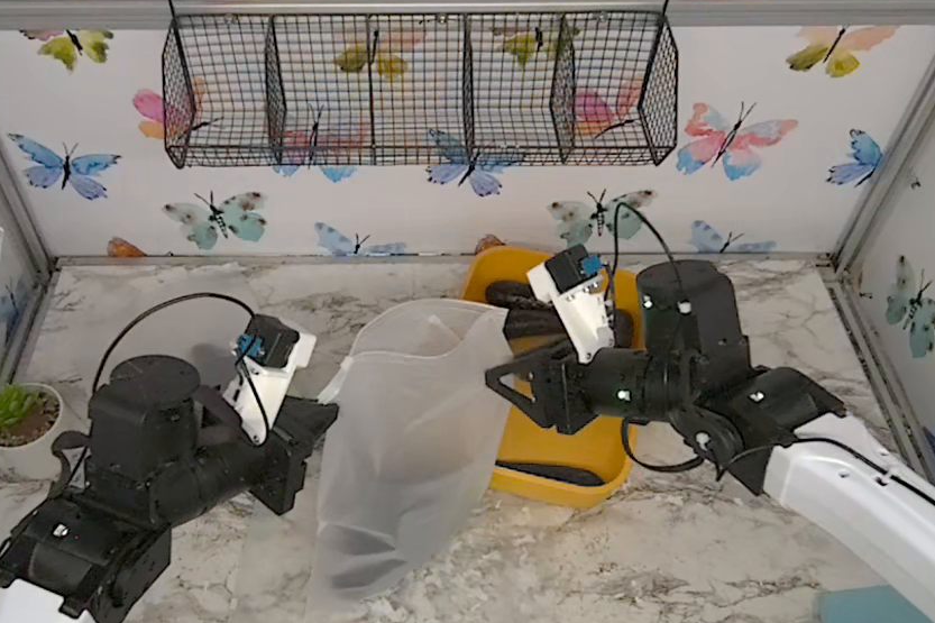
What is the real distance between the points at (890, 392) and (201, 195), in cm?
97.8
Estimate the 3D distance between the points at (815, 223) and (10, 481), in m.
1.139
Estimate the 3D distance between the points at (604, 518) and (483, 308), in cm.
32.6
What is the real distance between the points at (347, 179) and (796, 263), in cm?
66.5
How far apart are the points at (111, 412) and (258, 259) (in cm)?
74.3
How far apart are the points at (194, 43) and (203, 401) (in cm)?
56.0
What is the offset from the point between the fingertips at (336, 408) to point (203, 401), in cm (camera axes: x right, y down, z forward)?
-7.5, -1.7, -16.2
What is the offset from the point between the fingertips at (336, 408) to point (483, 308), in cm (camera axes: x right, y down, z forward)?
13.4, -8.9, 8.5
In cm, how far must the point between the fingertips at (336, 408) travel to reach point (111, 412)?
23.6
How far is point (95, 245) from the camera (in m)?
1.250
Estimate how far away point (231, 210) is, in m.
1.212
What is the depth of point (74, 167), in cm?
114.9
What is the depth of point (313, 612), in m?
0.904
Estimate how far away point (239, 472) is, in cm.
62.3
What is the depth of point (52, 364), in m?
1.114
